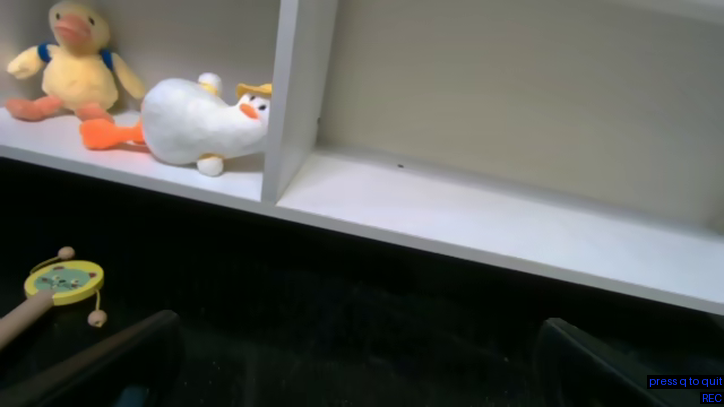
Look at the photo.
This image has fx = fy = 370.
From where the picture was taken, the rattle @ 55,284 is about 0.280m away.
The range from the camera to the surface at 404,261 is 0.422m.
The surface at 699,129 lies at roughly 0.433m from the camera.
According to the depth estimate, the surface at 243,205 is 0.315m from the camera.
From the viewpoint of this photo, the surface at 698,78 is 0.410m away.
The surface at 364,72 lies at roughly 0.438m from the camera.
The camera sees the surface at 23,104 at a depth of 0.355m.
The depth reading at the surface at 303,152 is 0.392m.
